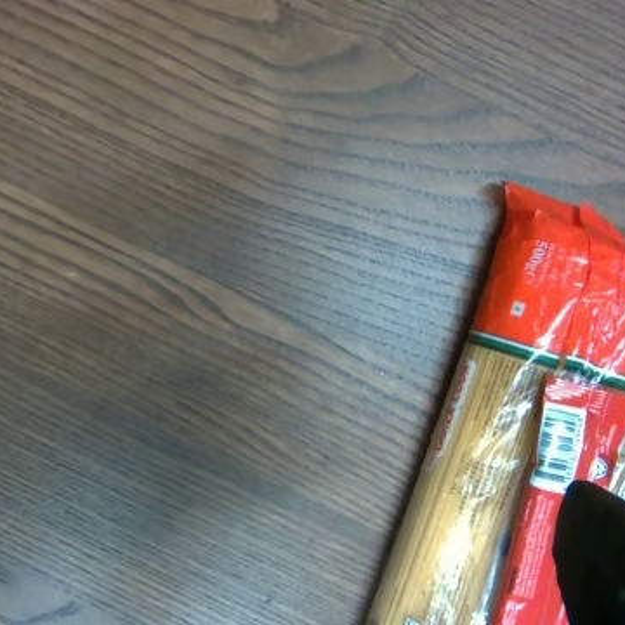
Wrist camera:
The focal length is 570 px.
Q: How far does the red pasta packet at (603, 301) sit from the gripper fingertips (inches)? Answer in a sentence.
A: The fingertips are 7.3 inches from the red pasta packet at (603, 301).
